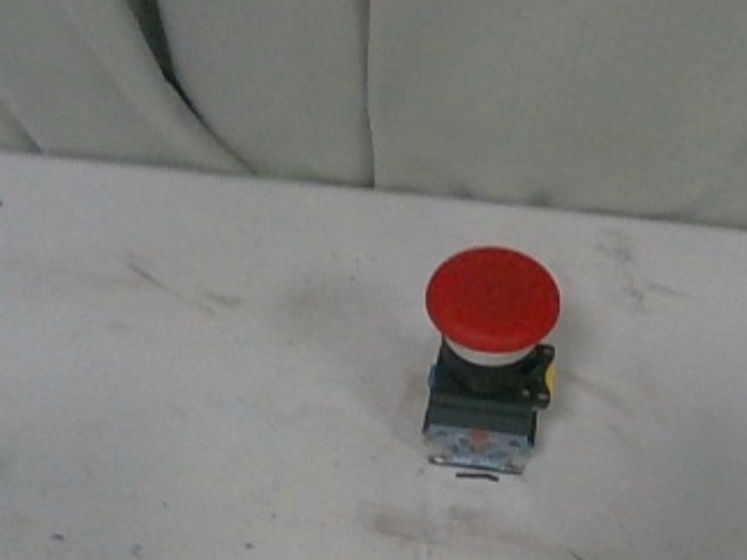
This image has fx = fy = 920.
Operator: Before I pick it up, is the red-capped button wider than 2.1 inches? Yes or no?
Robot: No.
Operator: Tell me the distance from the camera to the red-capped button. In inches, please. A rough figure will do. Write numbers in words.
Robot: Ten inches.
